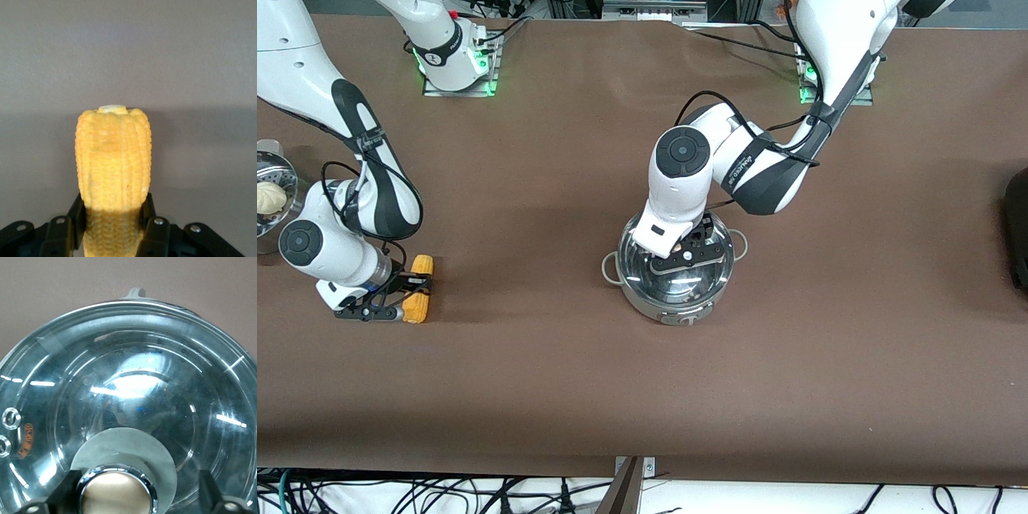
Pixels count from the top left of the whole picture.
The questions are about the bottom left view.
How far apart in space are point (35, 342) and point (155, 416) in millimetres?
107

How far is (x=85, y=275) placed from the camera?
31.5 cm

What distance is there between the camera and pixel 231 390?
0.595 feet

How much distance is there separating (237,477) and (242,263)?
255 mm

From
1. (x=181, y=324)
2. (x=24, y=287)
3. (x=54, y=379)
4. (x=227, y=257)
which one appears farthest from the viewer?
(x=24, y=287)

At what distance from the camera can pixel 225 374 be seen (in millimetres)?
179

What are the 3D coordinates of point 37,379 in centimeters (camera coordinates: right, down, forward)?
(-6.9, -0.5, 19.8)

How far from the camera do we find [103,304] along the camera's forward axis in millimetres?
176

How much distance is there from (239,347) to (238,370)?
17mm

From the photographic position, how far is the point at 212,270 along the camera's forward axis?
0.969ft

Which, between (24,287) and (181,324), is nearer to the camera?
(181,324)

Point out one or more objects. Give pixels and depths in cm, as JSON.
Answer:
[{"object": "tan knob", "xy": [117, 502], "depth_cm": 13.0}]

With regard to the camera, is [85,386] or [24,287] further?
[24,287]

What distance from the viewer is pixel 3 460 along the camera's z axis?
0.679 feet

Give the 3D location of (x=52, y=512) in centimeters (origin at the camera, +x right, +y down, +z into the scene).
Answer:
(-3.6, 6.0, 12.0)

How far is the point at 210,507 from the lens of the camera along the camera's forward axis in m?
0.117

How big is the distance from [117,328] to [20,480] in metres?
0.146

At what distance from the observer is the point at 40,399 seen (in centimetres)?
20.4
